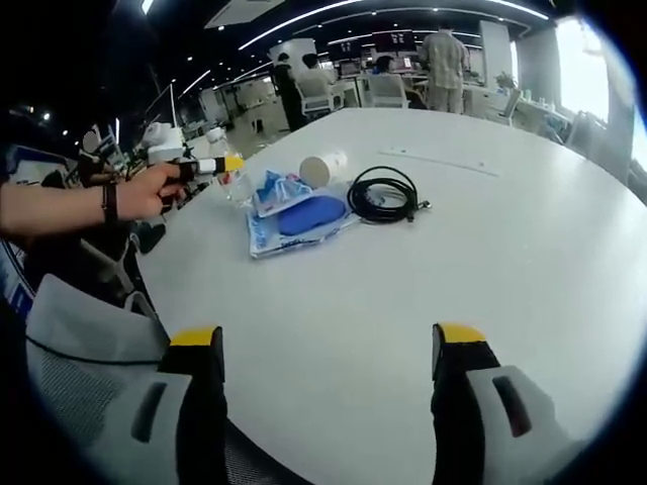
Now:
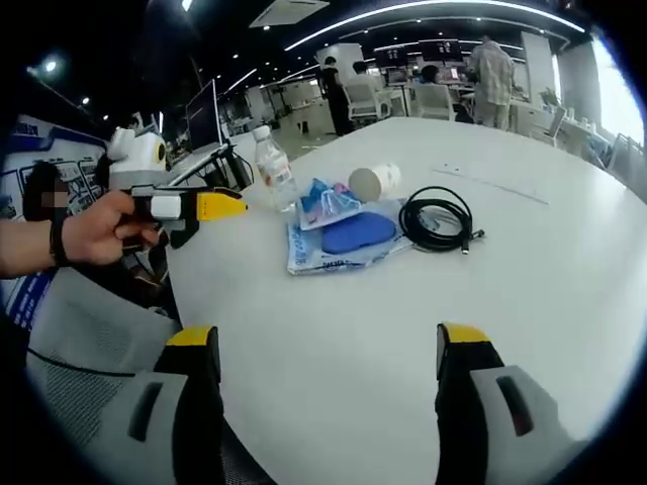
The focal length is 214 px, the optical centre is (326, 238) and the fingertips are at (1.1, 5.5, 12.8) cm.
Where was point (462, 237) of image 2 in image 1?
[407, 209]
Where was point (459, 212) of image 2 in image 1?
[404, 187]
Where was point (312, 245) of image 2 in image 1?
[270, 229]
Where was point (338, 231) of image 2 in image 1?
[292, 215]
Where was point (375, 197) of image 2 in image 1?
[325, 182]
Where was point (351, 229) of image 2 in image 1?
[305, 211]
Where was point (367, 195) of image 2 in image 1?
[317, 181]
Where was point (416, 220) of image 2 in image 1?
[363, 198]
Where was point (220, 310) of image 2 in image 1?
[193, 299]
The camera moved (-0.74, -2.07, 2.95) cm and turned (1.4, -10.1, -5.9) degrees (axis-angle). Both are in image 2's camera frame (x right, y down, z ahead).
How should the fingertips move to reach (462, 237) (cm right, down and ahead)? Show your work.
In image 1: (407, 209)
Lens distortion: too large to triangulate
Estimated depth ≈ 24.0 cm
Right of the camera ≈ 17.8 cm
Down from the camera ≈ -0.1 cm
Offset = (right, down, depth) - fingertips = (17.8, -0.1, 24.0) - (1.1, 5.5, 12.8) = (16.7, -5.6, 11.2) cm
Between the fingers? no
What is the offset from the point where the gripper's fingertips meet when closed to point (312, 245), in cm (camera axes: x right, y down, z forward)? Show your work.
In image 1: (270, 229)
Lens distortion: small
Corrected for the turn = (270, 229) rotated by (-1.4, 10.1, 5.9) degrees = (310, 231)
Disparity in y = 231 - 245 = -14 px
Pixels from centre = 231 - 238 = -7 px
Depth = (focal length * move down - pixels from centre * move ahead) / disparity = (214 * (-2.07) - (-7) * 2.95) / (-14) = (-442.98 - (-20.65)) / (-14) = -422.33 / (-14) = 30.2 cm
Right of the camera = (x - centre x) * depth / focal length = (312 - 326) * 30.2 / 214 = -2.0 cm
Down from the camera = (y - centre y) * depth / focal length = (245 - 238) * 30.2 / 214 = 1.0 cm
Offset = (right, down, depth) - fingertips = (-2.0, 1.0, 30.2) - (1.1, 5.5, 12.8) = (-3.1, -4.5, 17.4) cm
Between the fingers? no
